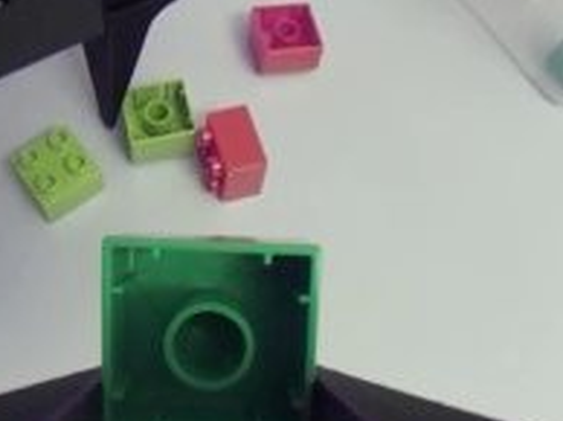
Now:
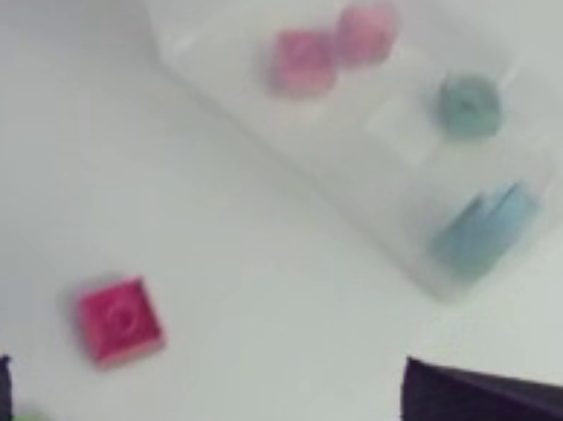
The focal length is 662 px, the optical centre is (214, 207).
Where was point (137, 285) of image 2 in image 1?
[304, 9]
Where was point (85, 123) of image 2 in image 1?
out of view
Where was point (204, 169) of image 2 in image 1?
out of view
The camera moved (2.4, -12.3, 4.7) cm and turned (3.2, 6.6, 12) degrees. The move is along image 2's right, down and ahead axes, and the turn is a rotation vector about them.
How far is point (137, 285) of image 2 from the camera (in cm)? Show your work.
Match in image 1: (304, 9)
Lens distortion: too large to triangulate
Depth ≈ 30.0 cm
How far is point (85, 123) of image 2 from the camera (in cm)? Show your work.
Match in image 1: out of view, so can't triangulate
Depth ≈ 36.6 cm
